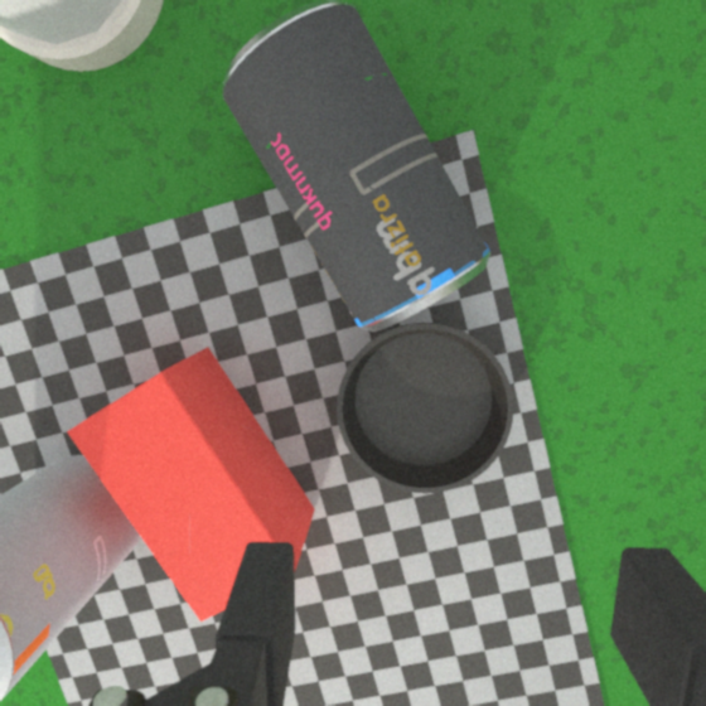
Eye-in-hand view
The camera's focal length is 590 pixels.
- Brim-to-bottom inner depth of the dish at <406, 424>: 1.9 cm
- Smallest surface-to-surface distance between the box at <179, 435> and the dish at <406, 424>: 4.0 cm
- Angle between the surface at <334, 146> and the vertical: 87°
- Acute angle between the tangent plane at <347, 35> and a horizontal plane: 44°
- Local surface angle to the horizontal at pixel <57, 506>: 90°
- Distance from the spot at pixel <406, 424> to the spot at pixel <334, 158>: 14.1 cm
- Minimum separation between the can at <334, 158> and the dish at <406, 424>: 0.5 cm
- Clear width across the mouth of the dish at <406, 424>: 7.9 cm
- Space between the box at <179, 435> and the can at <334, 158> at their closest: 7.8 cm
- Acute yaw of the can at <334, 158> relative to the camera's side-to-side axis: 59°
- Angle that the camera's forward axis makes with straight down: 12°
